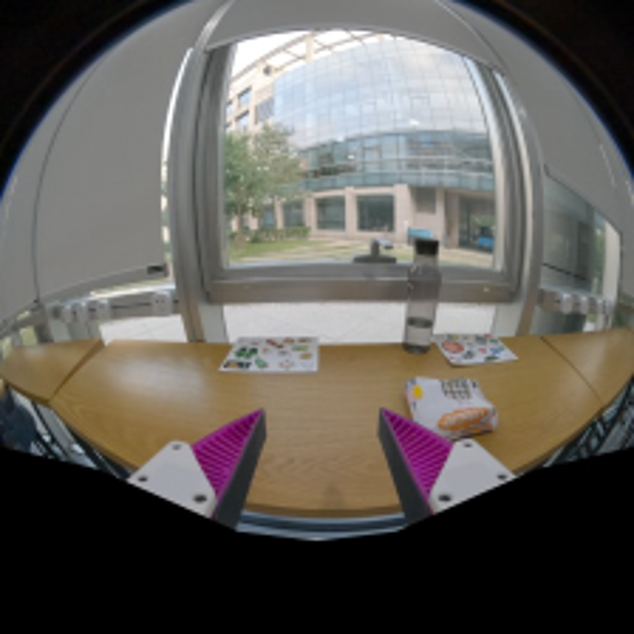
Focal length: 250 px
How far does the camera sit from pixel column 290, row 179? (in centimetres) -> 55.7 centimetres
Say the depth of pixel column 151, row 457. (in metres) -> 0.264 metres
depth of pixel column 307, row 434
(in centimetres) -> 33.8 centimetres
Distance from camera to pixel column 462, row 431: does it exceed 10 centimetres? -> Yes
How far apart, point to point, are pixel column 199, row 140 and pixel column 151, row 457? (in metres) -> 0.696 metres
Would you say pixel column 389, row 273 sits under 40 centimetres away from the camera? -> No
